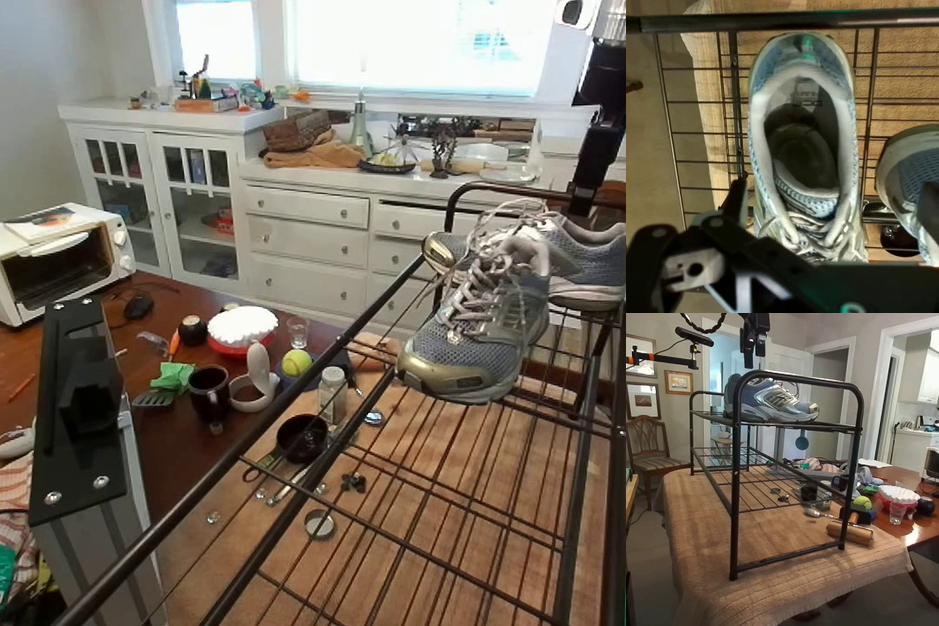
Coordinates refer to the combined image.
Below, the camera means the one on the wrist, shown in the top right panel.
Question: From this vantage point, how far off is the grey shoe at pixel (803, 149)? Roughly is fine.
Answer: about 25 centimetres

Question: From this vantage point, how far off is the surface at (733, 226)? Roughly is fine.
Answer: about 11 centimetres

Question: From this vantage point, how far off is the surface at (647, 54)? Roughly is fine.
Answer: about 134 centimetres

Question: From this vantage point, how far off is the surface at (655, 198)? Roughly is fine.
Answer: about 165 centimetres

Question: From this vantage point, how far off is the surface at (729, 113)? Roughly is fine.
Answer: about 61 centimetres

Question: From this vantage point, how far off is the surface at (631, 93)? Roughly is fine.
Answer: about 143 centimetres

